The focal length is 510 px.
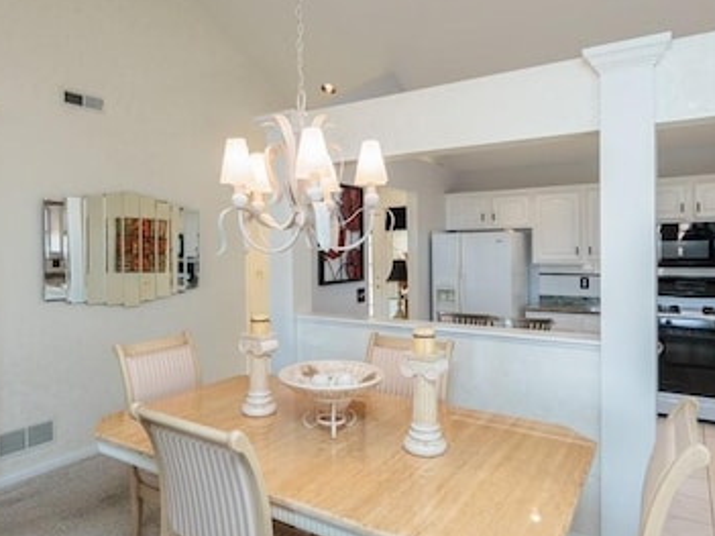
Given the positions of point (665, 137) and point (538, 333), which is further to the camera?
point (665, 137)

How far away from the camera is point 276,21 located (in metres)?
4.37

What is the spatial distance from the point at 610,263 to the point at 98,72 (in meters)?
3.55

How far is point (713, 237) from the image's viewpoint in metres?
4.66

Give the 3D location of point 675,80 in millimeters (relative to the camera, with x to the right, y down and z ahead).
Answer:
(1364, -812, 2288)

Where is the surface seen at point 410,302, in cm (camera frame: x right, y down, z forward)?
(57, 38, 577)

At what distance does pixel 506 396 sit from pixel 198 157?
10.5 feet

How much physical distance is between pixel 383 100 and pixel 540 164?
3.34 metres

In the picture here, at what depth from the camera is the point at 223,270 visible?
4819 mm

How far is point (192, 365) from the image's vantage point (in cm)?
278

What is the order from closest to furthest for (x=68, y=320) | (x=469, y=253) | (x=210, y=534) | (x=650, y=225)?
(x=210, y=534), (x=650, y=225), (x=68, y=320), (x=469, y=253)

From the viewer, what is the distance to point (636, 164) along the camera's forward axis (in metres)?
2.35

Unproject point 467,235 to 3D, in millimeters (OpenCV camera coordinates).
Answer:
(1153, -351, 5556)

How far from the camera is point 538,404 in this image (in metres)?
2.70

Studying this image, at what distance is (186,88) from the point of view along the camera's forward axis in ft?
14.2

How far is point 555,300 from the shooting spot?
5740 millimetres

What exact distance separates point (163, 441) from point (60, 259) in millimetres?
2507

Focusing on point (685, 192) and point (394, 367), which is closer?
point (394, 367)

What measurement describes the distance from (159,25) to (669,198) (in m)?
4.74

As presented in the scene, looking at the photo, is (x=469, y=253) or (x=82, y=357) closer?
(x=82, y=357)

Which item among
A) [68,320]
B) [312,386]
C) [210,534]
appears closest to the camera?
[210,534]

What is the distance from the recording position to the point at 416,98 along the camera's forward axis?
9.79 feet

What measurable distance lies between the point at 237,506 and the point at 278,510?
0.52 feet
